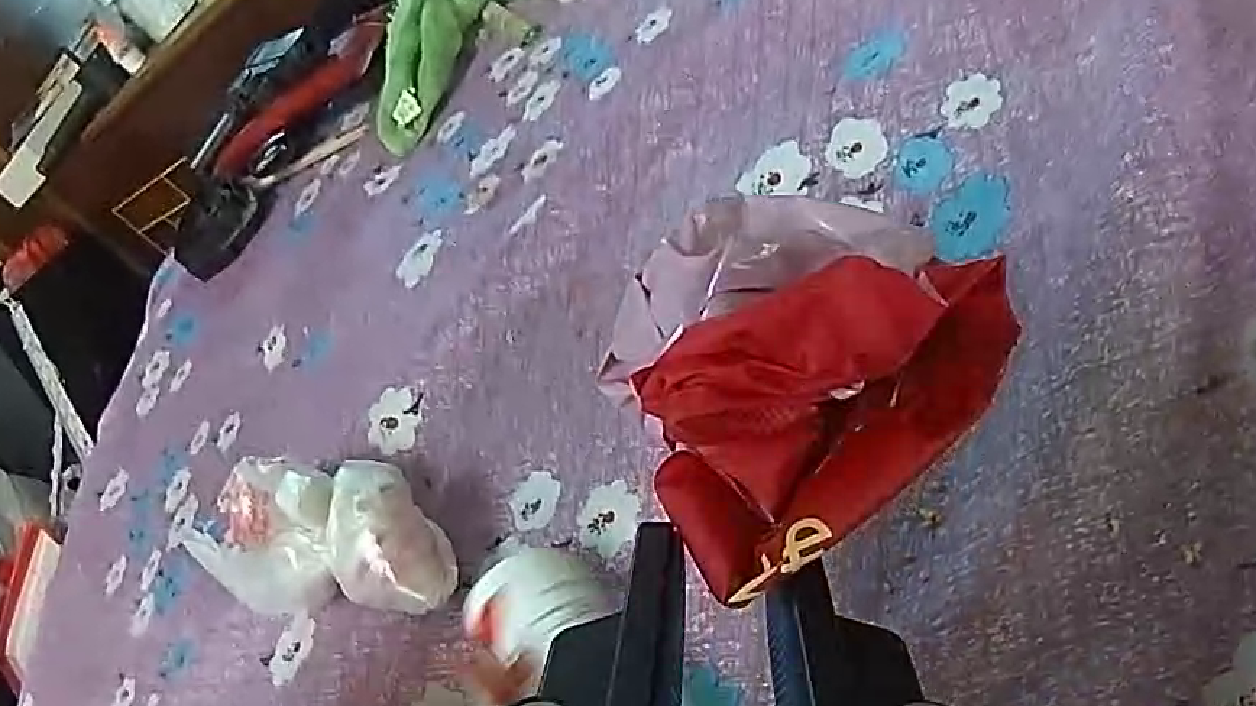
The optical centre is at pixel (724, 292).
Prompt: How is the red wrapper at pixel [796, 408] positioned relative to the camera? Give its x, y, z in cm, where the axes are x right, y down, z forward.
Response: (1.0, 1.1, 10.6)

